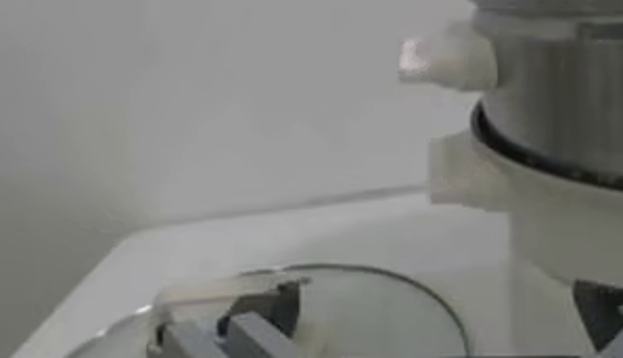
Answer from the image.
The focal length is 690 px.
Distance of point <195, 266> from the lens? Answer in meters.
That's 0.617 meters.
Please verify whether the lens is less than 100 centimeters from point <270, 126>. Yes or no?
yes
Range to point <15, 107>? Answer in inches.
Close to 28.8 inches.
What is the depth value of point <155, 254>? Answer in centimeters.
I'd estimate 65.9 centimeters.
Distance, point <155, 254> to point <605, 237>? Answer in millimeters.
My estimate is 476 millimeters.
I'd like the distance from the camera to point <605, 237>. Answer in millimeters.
Close to 259 millimeters.
